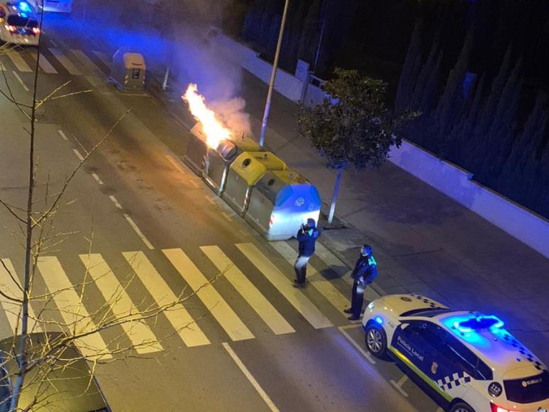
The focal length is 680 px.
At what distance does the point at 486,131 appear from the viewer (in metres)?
21.8

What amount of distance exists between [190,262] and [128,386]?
4436 mm

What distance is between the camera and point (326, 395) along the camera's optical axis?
36.6 feet

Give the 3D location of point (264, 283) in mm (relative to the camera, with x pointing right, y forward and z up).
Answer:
(-218, 14442, -1637)

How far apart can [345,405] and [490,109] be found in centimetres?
1374

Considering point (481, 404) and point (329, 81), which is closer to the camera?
point (481, 404)

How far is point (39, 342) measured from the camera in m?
8.56

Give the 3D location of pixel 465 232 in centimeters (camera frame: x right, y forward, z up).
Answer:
(525, 1877, -74)

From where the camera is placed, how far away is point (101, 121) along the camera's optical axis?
22.1 metres

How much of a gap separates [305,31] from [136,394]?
2347 cm

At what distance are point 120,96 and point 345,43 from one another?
526 inches

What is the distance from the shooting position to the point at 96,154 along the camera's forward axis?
1967cm

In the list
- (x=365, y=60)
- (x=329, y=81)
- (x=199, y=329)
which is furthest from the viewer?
(x=365, y=60)

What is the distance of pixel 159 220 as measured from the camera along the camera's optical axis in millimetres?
16445

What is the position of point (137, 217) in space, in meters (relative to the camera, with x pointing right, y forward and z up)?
(-3.27, 16.37, -0.28)

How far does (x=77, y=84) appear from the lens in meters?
25.3

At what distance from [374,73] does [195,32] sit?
33.2ft

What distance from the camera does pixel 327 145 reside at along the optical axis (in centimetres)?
1667

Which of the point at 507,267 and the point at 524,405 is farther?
the point at 507,267

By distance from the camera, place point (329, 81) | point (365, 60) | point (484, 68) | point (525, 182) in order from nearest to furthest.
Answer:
point (329, 81)
point (525, 182)
point (484, 68)
point (365, 60)

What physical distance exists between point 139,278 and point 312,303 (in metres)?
3.54

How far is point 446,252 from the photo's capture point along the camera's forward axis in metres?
17.4

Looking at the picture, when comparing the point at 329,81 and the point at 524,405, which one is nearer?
the point at 524,405
